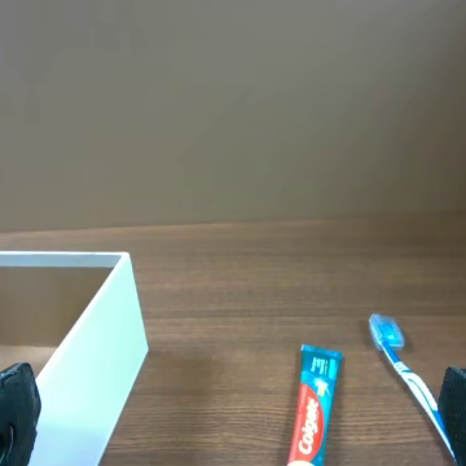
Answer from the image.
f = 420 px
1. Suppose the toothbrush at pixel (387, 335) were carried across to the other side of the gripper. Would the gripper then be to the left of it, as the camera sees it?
No
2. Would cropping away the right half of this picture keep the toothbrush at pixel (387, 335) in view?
No
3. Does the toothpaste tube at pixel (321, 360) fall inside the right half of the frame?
Yes
